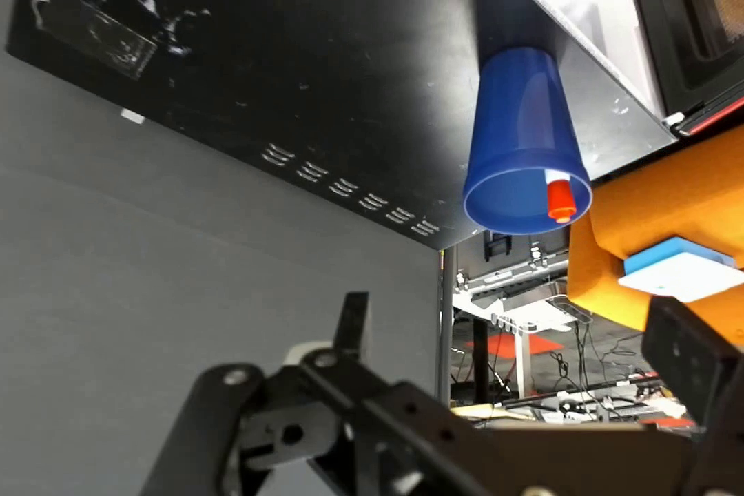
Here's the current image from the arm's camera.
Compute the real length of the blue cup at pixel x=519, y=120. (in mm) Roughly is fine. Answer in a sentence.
End to end, the blue cup at pixel x=519, y=120 spans about 139 millimeters.
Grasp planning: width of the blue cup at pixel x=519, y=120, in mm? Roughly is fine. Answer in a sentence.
The blue cup at pixel x=519, y=120 has a width of 72 millimeters.
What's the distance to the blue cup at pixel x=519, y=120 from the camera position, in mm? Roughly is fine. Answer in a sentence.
Looking through the camera, the blue cup at pixel x=519, y=120 is about 334 millimeters away.
